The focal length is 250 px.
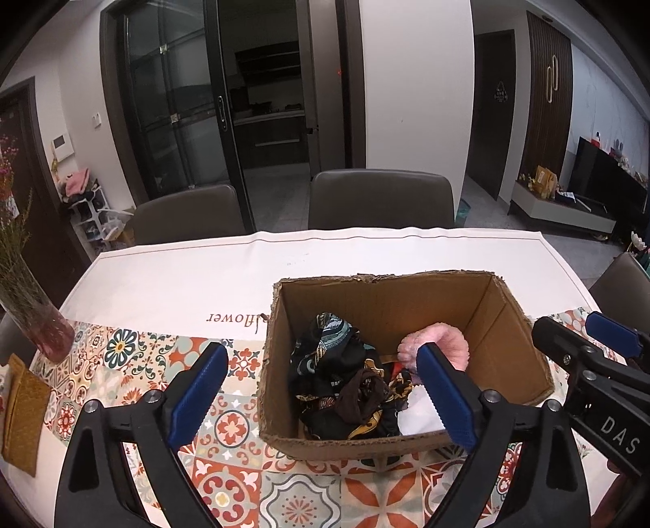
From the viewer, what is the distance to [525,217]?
1818 millimetres

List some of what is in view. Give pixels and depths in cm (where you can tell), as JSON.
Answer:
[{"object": "brown hair band", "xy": [363, 396]}, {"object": "mustard cloth", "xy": [22, 410]}, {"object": "open cardboard box", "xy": [367, 293], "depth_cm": 24.3}, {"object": "pink fluffy scrunchie", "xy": [440, 339]}, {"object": "white cloth", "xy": [418, 414], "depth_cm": 22.8}]

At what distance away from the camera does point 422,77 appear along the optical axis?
2.848ft

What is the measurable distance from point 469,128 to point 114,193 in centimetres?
237.0

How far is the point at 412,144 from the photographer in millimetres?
1133

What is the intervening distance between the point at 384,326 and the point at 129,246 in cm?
184.9

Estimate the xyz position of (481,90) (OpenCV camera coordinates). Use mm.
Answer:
(2051, -2393, 2032)

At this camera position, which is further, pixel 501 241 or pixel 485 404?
pixel 501 241

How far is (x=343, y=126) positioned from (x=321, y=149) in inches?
8.91

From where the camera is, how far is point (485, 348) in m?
0.244

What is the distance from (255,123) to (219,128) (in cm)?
202.0

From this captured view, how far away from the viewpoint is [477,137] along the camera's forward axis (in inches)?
97.14

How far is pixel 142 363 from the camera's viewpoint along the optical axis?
0.333 metres

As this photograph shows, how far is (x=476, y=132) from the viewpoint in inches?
96.62

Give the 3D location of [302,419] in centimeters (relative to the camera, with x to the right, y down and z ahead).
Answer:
(-2.0, 14.3, 21.9)

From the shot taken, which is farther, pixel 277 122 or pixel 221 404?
pixel 277 122

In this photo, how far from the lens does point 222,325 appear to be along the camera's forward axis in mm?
395

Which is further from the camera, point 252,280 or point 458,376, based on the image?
point 252,280
